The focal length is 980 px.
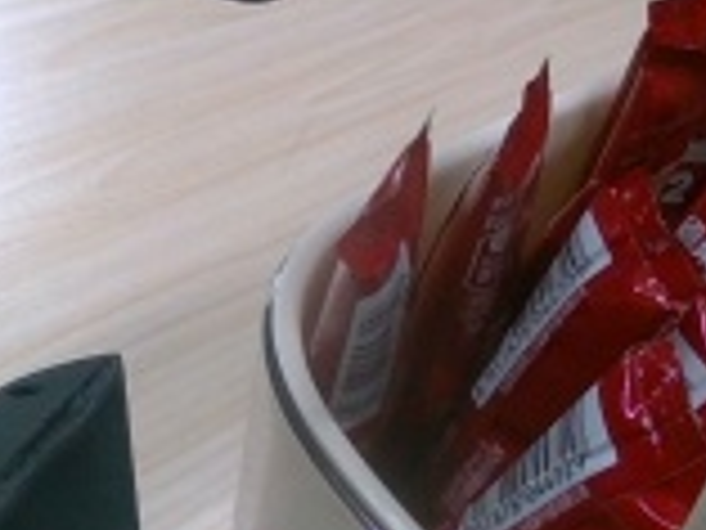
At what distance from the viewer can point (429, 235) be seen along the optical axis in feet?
0.495

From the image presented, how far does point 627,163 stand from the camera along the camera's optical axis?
0.157m

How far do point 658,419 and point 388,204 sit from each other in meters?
0.041

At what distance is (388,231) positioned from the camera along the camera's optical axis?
11.6 centimetres

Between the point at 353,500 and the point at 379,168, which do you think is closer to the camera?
the point at 353,500

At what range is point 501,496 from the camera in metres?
0.128

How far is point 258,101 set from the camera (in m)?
0.396

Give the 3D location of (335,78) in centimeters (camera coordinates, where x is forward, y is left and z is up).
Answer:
(41.9, 0.7, 7.7)

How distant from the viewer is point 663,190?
180mm

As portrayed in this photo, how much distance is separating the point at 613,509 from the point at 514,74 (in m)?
0.364

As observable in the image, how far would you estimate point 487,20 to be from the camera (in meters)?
0.484

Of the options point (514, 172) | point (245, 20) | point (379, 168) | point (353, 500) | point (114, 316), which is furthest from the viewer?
point (245, 20)

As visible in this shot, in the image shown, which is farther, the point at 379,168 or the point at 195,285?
the point at 379,168

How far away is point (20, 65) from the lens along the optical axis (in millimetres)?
380

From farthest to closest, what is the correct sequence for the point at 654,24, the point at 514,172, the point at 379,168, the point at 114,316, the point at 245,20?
the point at 245,20
the point at 379,168
the point at 114,316
the point at 654,24
the point at 514,172

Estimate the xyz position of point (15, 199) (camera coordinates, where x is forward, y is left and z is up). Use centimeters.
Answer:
(32.9, 10.9, 2.1)

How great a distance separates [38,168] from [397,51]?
0.577 feet

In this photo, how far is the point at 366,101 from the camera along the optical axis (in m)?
0.412

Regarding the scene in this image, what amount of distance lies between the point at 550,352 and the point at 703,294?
2.3cm

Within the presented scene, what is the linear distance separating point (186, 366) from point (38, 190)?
87 millimetres

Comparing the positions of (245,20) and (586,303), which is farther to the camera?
(245,20)

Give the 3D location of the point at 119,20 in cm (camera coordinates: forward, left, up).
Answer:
(41.5, 9.4, 9.9)

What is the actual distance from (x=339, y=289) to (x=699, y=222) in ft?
0.260
